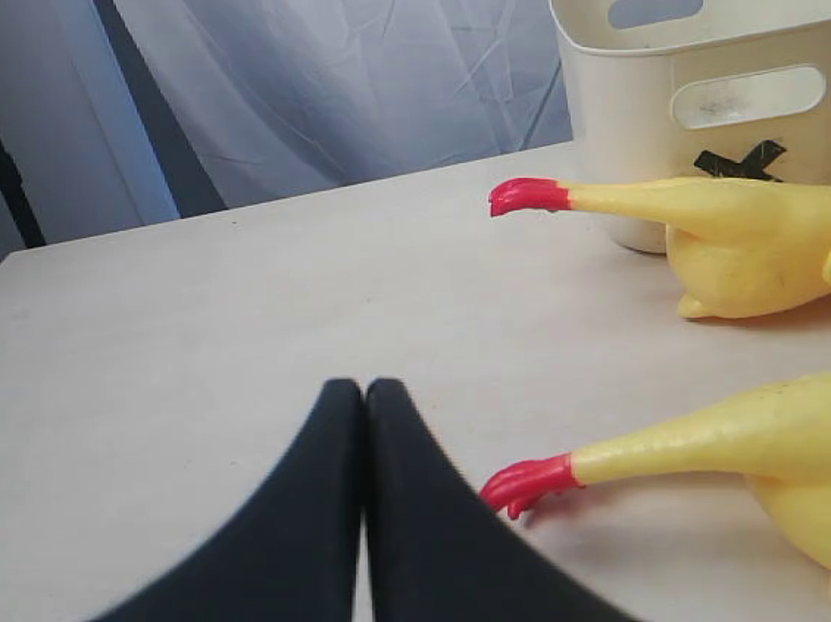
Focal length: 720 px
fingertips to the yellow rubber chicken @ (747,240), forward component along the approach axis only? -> 255 mm along the approach axis.
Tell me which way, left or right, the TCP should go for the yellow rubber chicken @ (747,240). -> Confirmed: right.
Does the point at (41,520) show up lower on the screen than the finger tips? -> Yes.
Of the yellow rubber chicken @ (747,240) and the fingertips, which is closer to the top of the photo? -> The yellow rubber chicken @ (747,240) is closer to the top edge than the fingertips.
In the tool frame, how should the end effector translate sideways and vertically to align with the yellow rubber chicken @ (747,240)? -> The gripper should go 201 mm to the right and 64 mm down.
